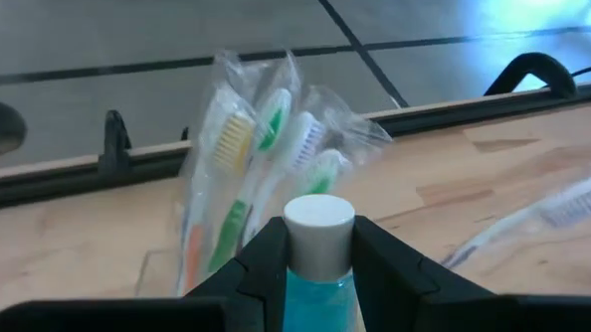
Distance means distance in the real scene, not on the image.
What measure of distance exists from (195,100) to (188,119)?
143 mm

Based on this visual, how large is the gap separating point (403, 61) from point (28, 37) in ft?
7.58

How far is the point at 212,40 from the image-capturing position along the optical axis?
2052mm

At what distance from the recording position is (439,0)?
9.377 ft

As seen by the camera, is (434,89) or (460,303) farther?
(434,89)

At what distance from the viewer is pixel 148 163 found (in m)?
0.30

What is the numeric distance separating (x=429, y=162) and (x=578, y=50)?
3193 mm

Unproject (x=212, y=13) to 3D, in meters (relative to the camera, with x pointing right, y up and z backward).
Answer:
(-0.585, 1.074, -2.251)

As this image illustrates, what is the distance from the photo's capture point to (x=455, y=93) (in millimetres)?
2022

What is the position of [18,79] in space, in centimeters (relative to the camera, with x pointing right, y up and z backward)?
(-142.6, 44.8, -161.9)

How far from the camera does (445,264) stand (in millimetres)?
297

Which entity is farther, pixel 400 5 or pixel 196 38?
pixel 400 5

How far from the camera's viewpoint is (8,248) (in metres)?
0.25

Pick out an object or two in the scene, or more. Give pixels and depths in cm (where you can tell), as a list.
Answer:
- small teal tube [314, 299]: 9.9 cm
- single toothbrush [541, 214]: 35.1 cm
- clear cup [164, 269]
- white cap [317, 223]: 9.3 cm

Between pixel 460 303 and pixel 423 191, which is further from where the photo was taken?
pixel 423 191

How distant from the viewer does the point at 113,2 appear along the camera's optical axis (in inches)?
85.90

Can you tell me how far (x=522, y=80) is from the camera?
0.51m

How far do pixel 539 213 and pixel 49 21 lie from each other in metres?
2.58
